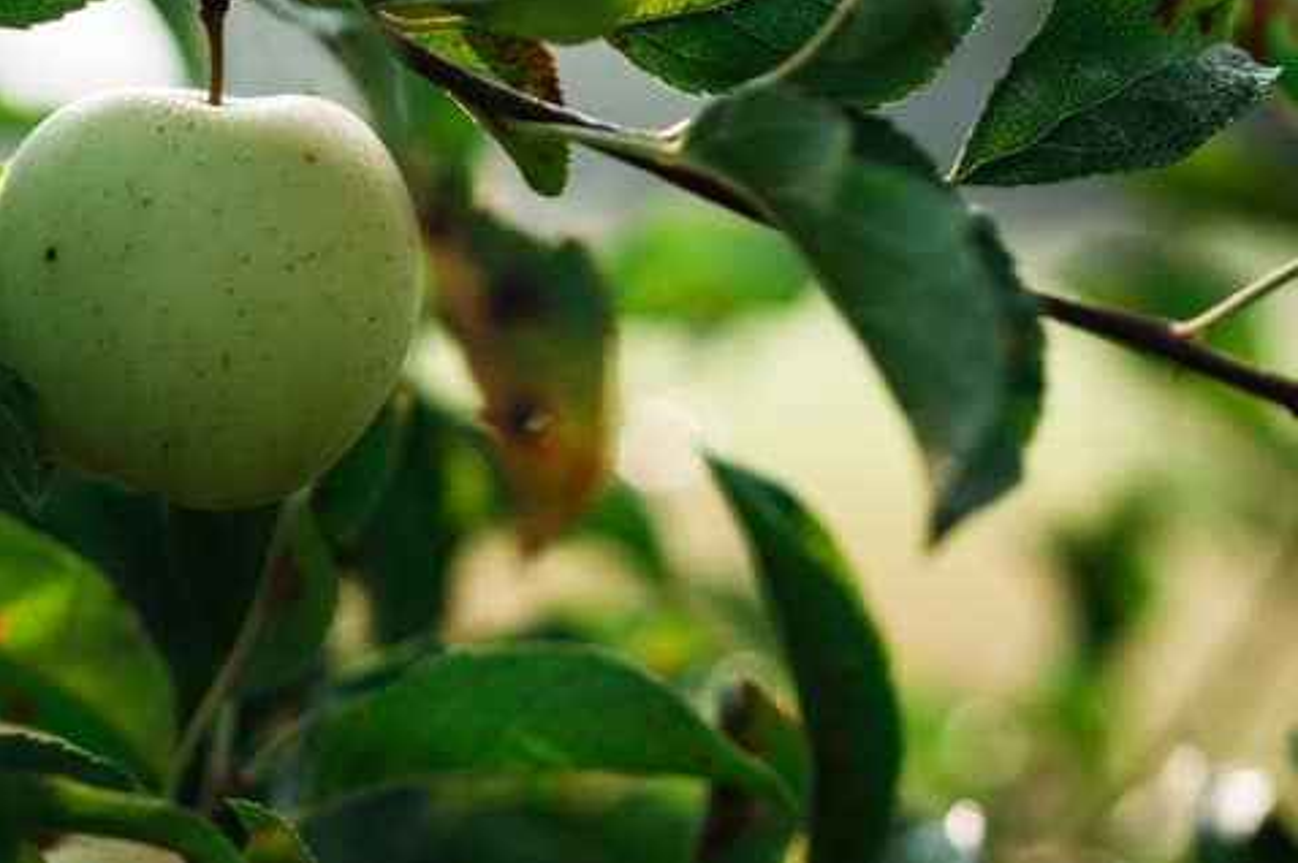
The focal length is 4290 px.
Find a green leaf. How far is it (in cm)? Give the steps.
Location: (517, 723)
Endpoints: (310, 728), (756, 761)
Apparent size = sqrt((756 - 310)^2 + (761 - 728)^2) = 447 px
Real size: about 7.6 cm
Depth = focal length * real size / apparent size = 4290 * 7.6 / 447 = 72.9 cm
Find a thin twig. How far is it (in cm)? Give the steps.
Location: (237, 647)
Endpoints: (169, 796), (305, 492)
Apparent size = sqrt((305 - 169)^2 + (796 - 492)^2) = 333 px
Real size: about 6.0 cm
Depth = focal length * real size / apparent size = 4290 * 6.0 / 333 = 77.3 cm
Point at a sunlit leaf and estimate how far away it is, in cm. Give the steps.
Location: (894, 278)
Endpoints: (753, 88), (1019, 473)
Apparent size = sqrt((1019 - 753)^2 + (473 - 88)^2) = 468 px
Real size: about 5.9 cm
Depth = focal length * real size / apparent size = 4290 * 5.9 / 468 = 54.1 cm
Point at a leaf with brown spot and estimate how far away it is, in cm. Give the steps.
Location: (533, 359)
Endpoints: (490, 215), (579, 514)
Apparent size = sqrt((579 - 490)^2 + (514 - 215)^2) = 312 px
Real size: about 6.1 cm
Depth = focal length * real size / apparent size = 4290 * 6.1 / 312 = 83.9 cm
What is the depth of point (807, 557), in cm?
76.7
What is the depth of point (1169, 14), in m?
0.638
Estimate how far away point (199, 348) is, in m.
0.624
